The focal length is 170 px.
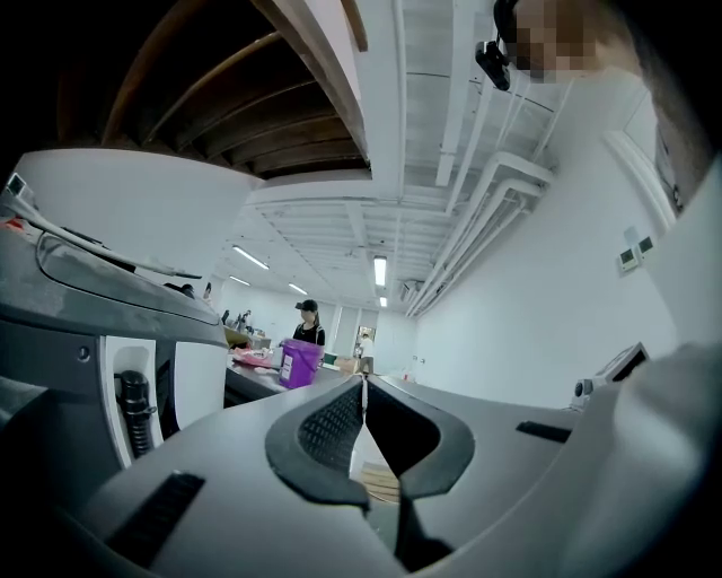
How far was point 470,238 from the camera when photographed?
5.080ft

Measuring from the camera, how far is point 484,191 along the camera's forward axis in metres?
0.997

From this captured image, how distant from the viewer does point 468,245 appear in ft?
5.399

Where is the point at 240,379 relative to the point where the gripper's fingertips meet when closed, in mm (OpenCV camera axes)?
(-430, 262, 384)

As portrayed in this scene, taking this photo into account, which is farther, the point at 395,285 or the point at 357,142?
the point at 395,285

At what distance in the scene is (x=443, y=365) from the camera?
8.270 feet

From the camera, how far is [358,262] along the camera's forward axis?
358.4 centimetres

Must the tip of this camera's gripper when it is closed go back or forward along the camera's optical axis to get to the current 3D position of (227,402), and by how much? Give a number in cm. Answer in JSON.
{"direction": "forward", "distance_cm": 35.4}

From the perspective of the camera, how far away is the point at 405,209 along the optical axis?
1.480 m

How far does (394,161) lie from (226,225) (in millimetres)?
1688

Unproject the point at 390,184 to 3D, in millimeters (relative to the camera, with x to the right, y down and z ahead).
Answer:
(276, -940, 1335)

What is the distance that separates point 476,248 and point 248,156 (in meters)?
2.458

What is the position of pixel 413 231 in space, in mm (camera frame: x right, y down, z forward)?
(754, -832, 2237)

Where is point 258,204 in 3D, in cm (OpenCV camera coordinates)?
(-129.3, -111.9, 186.6)

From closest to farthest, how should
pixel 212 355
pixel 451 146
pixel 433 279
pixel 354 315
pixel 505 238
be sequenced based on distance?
pixel 212 355 < pixel 451 146 < pixel 505 238 < pixel 433 279 < pixel 354 315

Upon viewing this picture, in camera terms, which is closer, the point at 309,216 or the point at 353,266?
the point at 309,216

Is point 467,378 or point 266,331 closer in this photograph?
point 467,378

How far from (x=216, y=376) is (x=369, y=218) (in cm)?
227.2

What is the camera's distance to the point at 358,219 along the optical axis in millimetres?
2052

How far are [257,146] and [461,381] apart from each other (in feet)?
10.350

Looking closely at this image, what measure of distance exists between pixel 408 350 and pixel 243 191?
5.056 meters

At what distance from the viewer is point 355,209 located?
1.883m

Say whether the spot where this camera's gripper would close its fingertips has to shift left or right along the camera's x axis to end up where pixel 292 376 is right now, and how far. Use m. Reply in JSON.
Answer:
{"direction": "left", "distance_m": 0.250}

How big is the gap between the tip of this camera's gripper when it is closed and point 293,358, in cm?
55.3

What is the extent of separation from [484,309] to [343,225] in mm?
2177

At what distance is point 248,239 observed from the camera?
3246mm

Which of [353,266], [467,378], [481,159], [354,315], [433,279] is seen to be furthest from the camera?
[354,315]
